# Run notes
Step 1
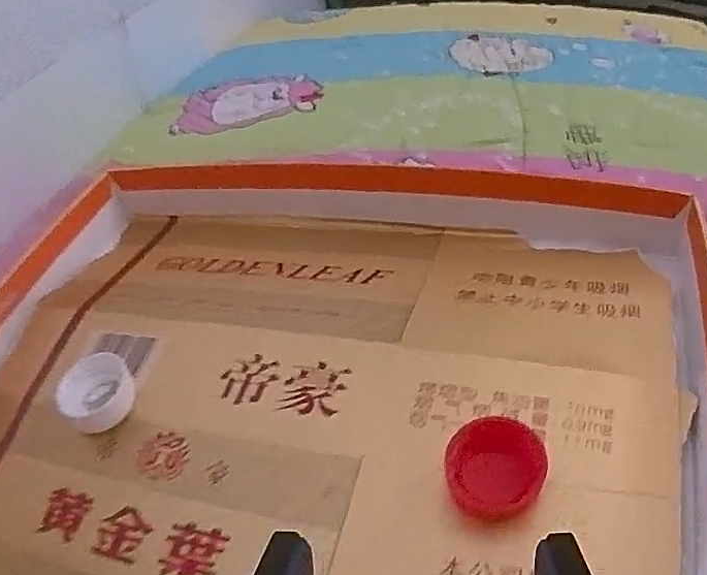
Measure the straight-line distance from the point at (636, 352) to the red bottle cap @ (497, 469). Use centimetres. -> The red bottle cap @ (497, 469) lies at a distance from the point at (636, 352) of about 7.7cm.
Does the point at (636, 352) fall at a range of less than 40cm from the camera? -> yes
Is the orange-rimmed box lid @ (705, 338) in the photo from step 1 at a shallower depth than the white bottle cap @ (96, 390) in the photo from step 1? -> yes
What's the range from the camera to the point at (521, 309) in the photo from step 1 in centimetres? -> The camera sees the point at (521, 309) in the photo from step 1 at a depth of 24.5cm.
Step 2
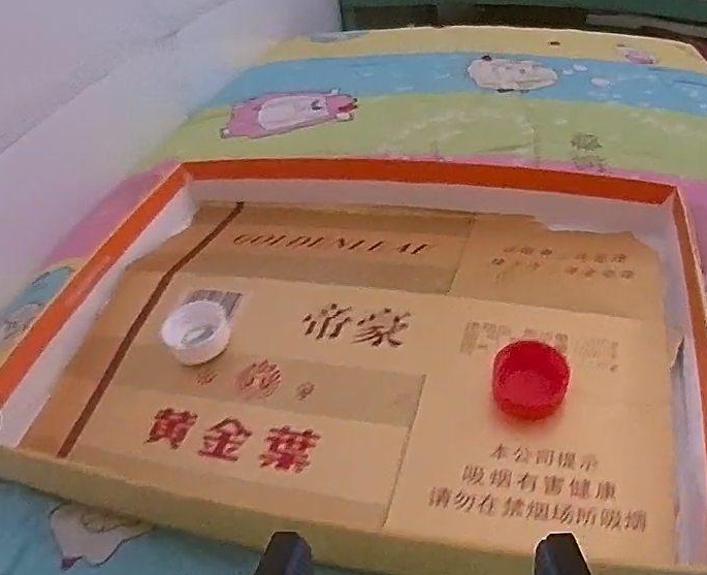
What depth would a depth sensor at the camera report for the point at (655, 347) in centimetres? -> The point at (655, 347) is at a depth of 25.6cm.
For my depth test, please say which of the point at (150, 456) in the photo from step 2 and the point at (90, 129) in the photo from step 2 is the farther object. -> Depth comparison of the point at (150, 456) in the photo from step 2 and the point at (90, 129) in the photo from step 2: the farther is the point at (90, 129) in the photo from step 2.
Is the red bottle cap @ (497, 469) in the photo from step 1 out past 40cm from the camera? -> no
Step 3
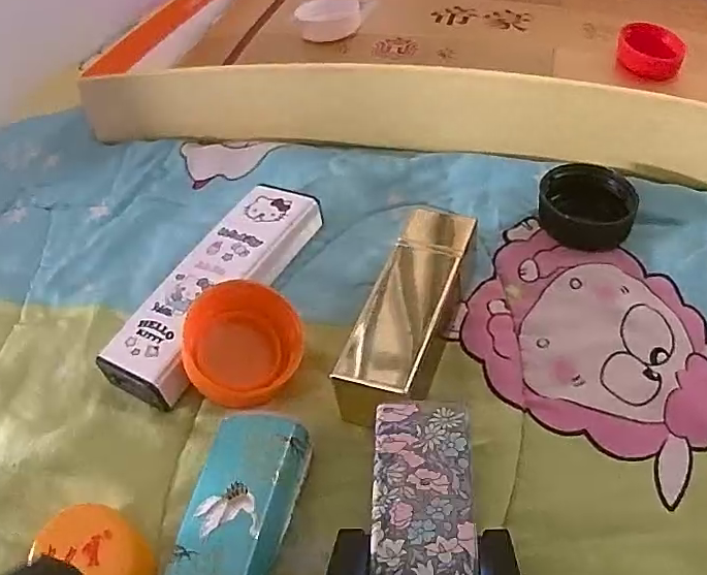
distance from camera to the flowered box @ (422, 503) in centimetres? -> In camera coordinates, the flowered box @ (422, 503) has a depth of 11.3cm.
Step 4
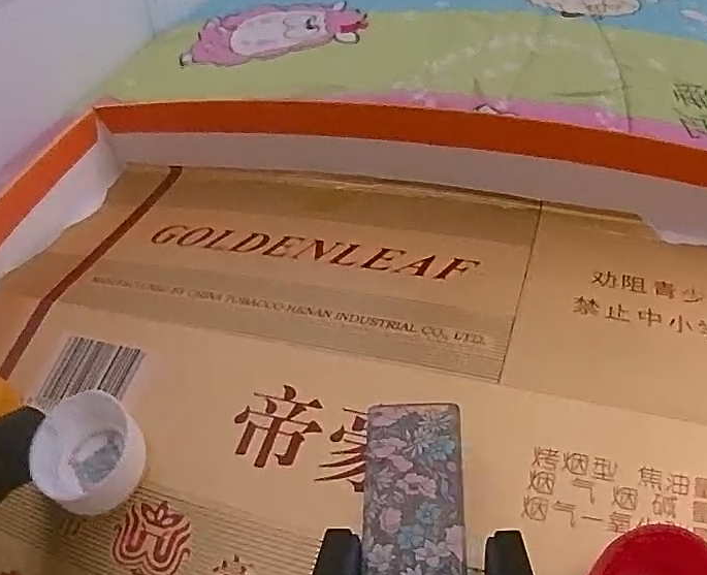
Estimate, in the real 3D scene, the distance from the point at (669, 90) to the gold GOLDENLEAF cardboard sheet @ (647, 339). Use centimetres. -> A straight line from the point at (669, 90) to the gold GOLDENLEAF cardboard sheet @ (647, 339) would be 18.0cm long.
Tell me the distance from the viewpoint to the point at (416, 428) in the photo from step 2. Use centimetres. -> The point at (416, 428) in the photo from step 2 sits 24.1cm from the camera.
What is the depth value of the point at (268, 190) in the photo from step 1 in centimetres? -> The camera sees the point at (268, 190) in the photo from step 1 at a depth of 31.5cm.
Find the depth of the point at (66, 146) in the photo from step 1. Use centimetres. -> The point at (66, 146) in the photo from step 1 is at a depth of 44.0cm.
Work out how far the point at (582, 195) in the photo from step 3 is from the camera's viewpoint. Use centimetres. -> Measured from the camera, the point at (582, 195) in the photo from step 3 is 18.5cm away.
